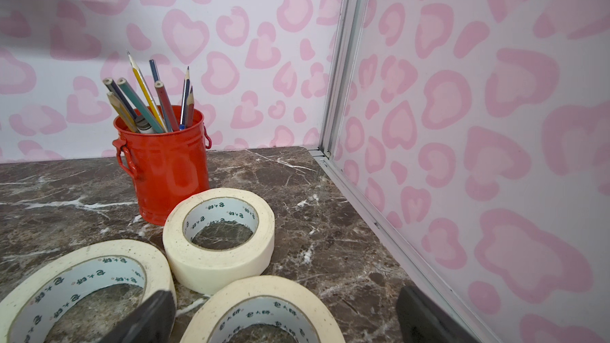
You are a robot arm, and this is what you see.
Operator: how much to nudge the hand left or right for the red pen pot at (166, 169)
[meters] Tell me briefly.
Robot: Should be 0.127 m to the left.
Operator: How far in front of the tool tip does the red pen pot sit along the approach axis, ignoring sideways offset in meters? Tell me briefly.
Robot: Approximately 0.161 m.
